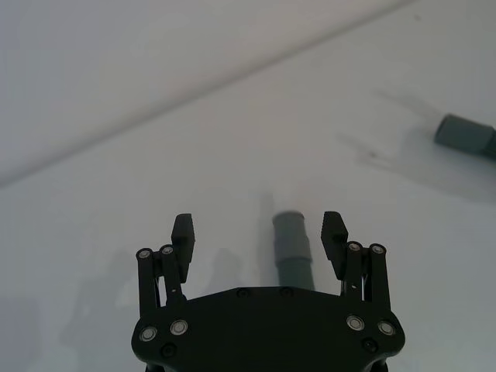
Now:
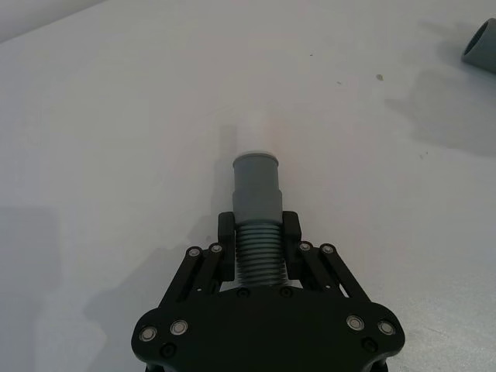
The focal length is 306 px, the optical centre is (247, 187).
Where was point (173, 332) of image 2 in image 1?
on the gripper
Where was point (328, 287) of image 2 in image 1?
on the gripper
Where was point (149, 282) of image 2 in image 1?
hidden
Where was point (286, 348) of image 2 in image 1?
on the gripper
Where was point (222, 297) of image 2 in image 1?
on the gripper
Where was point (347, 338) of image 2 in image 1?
on the gripper
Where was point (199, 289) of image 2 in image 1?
on the gripper
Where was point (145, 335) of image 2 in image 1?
on the gripper
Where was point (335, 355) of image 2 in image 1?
on the gripper
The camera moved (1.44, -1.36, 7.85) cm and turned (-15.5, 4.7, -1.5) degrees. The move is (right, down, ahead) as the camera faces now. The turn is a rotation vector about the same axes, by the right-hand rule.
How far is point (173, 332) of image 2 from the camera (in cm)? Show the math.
Same point in image 1: it moves with the camera, so can't triangulate
Depth ≈ 9.2 cm
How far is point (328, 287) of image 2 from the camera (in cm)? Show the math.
Same point in image 1: it moves with the camera, so can't triangulate
Depth ≈ 12.1 cm
